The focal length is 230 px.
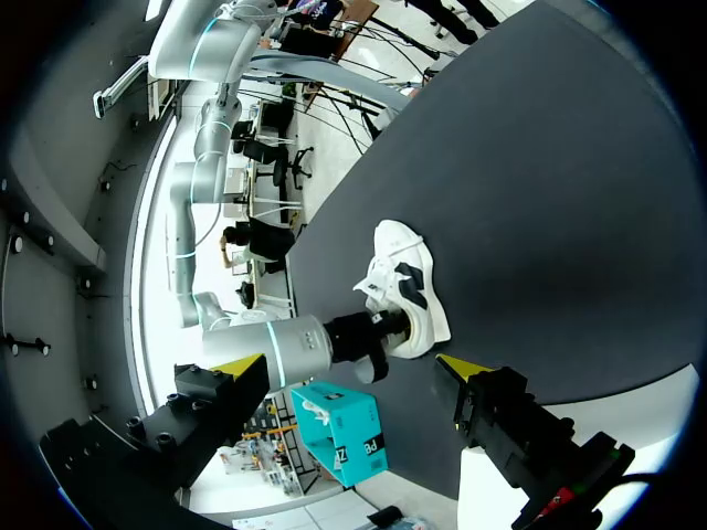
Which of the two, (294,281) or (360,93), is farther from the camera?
(294,281)

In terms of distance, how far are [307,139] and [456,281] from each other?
3508mm

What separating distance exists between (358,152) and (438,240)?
189.4 cm

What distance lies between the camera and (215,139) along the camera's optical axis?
0.53 m

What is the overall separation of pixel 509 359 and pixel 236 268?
339.1 cm

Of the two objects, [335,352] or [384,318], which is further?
[384,318]

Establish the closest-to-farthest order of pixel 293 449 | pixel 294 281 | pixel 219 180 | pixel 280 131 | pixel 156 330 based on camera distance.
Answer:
pixel 219 180 → pixel 294 281 → pixel 156 330 → pixel 293 449 → pixel 280 131

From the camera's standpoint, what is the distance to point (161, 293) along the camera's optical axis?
2.58m

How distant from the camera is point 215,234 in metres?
3.18

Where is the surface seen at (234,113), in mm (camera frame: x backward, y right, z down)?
(-604, -407, -552)

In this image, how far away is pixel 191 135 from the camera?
3266 millimetres

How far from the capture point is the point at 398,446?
1.714 feet

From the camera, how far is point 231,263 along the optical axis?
2380mm

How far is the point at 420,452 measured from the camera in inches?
17.65

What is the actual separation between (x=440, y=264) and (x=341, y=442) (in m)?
0.53

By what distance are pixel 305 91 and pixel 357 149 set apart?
98.6 centimetres

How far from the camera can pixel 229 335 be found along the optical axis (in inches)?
10.77

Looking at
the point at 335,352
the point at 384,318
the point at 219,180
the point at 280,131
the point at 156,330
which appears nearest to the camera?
the point at 335,352

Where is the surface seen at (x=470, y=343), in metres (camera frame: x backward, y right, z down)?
(-0.367, 0.214, 0.132)

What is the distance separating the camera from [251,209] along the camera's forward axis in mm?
2947

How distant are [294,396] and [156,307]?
3.06m

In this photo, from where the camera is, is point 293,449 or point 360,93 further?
point 293,449

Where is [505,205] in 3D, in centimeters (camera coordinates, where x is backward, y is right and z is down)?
(-30.2, 24.5, -10.3)
